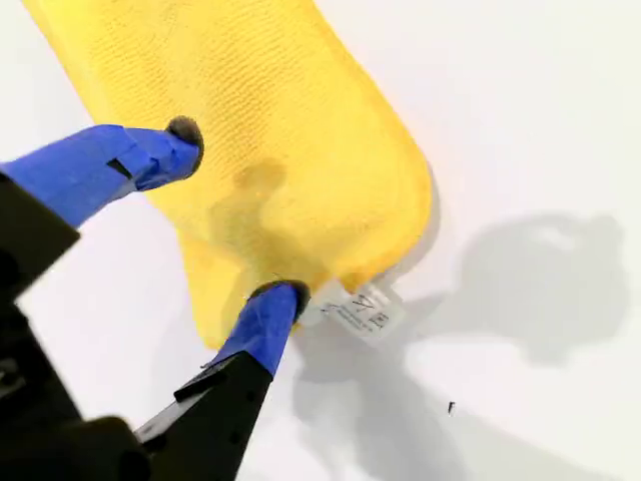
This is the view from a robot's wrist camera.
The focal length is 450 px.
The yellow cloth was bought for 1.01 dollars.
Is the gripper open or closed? It is open.
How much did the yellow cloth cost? 1.01 dollars
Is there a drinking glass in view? No, there isn't.
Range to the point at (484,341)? About 7.5in.
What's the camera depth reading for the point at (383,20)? About 7.2in.
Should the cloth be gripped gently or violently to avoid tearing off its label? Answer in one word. Gently
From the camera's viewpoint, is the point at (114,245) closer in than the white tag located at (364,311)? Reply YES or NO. NO.
